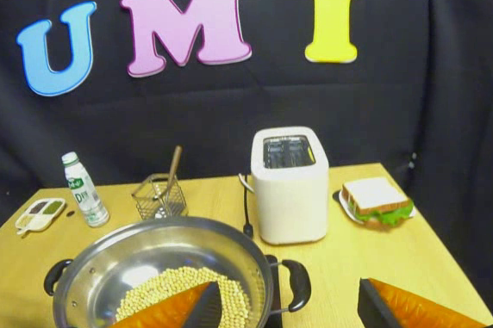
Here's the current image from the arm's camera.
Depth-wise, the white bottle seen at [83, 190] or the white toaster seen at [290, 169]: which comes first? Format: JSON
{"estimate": "white toaster"}
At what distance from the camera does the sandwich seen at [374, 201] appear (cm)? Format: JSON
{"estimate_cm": 50.7}
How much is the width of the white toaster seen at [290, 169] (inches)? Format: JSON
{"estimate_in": 4.8}
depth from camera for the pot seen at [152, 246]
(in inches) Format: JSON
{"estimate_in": 14.8}
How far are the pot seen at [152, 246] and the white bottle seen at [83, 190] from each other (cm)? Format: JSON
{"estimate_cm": 31.0}
